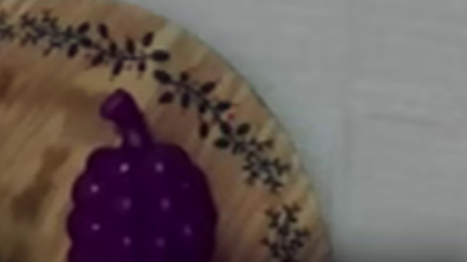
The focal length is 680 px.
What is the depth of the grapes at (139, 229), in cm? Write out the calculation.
Physical size ≈ 6.7 cm
Edge pixels: (69, 218), (215, 242)
Size in pixels = √((215 - 69)² + (242 - 218)²) = 148 px
Distance = focal length × physical size / size in pixels = 680 × 6.7 / 148 = 30.8 cm
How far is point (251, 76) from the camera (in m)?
0.327
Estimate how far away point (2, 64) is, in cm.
35.2
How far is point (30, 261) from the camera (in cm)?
36.6
